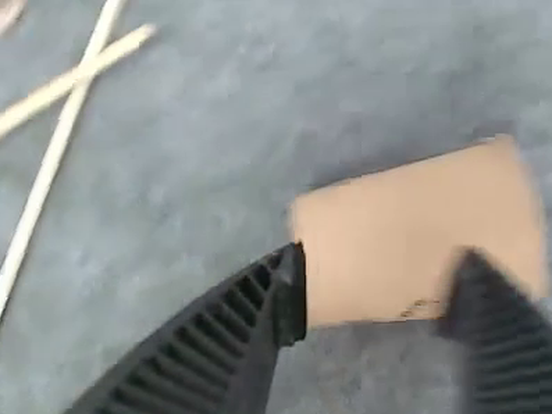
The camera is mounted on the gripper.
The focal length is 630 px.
Depth check: which is nearer the camera, the surface at <4, 110> or the surface at <533, 389>?
the surface at <533, 389>
What's the z-distance of the surface at <31, 161> from the camera?
0.283 m
What is the distance between the camera and the surface at <134, 82>?
0.289 m
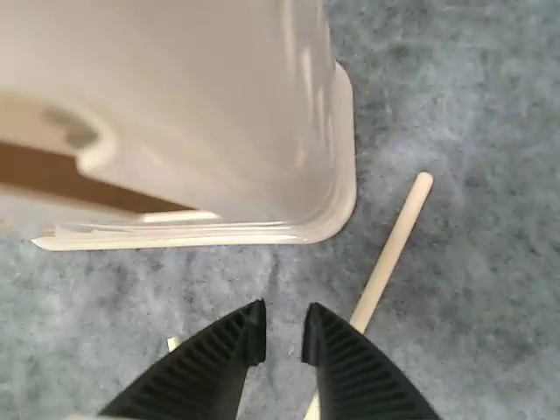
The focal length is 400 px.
What's the z-distance of the surface at <540, 381> from the camera?
0.131 m
What is the distance between the camera and the surface at <540, 319>?
0.130 m
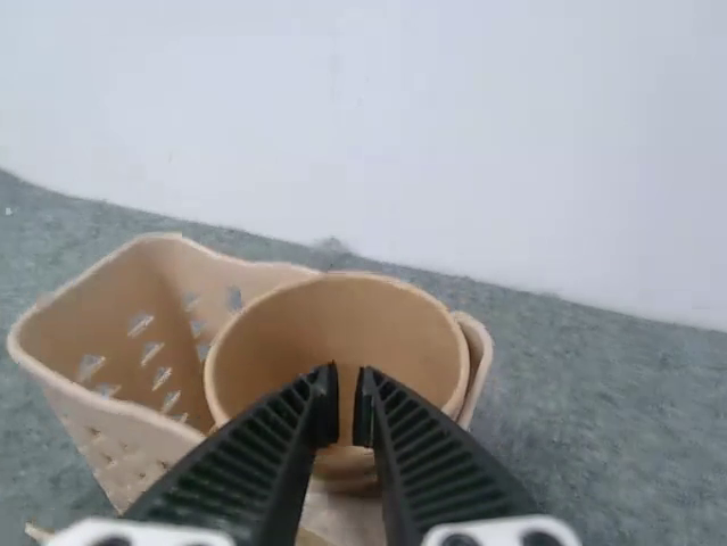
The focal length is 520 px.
What's the z-distance of the surface at <413, 168> from the camera?
0.433 m
What is the distance between the camera and the surface at <596, 33>?
0.329 m
